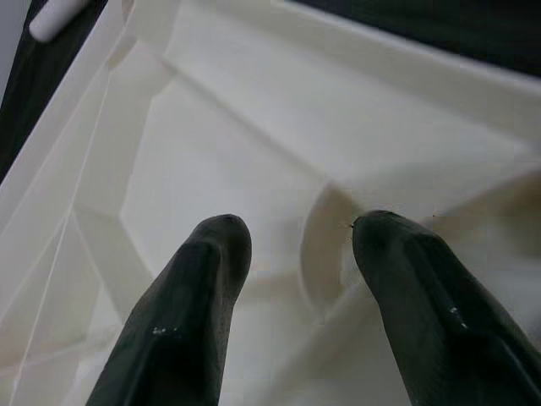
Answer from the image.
Input: Need to know the nearer one: the surface at 336,114 or the surface at 207,290. Reply in plain English.
Output: That's the surface at 207,290.
Input: What's the distance from my viewpoint to the surface at 172,307? Roughly is fine. Reply in plain English.
Output: Looks like 6 centimeters.
Input: Which sits further from the lens, the surface at 503,269 or the surface at 195,271? Reply in plain English.
Output: The surface at 503,269 lies farther out.
Input: Estimate the camera's range to the surface at 410,110. Roughly is fine. Reply in plain English.
Output: The surface at 410,110 sits about 13 centimeters away.
